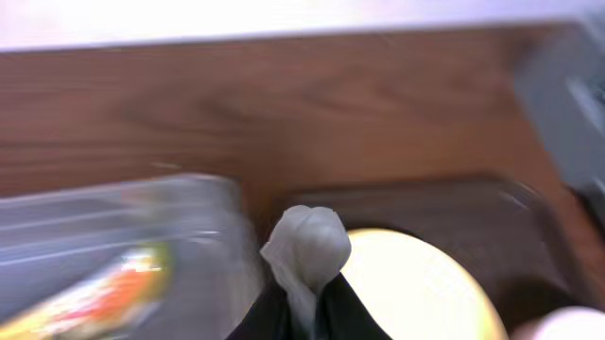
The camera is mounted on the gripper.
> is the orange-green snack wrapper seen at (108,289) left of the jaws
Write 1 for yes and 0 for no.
1
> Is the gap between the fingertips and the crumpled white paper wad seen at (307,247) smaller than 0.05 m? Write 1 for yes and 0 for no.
1
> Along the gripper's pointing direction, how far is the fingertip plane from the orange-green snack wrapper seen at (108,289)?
4.2 in from the fingertips.
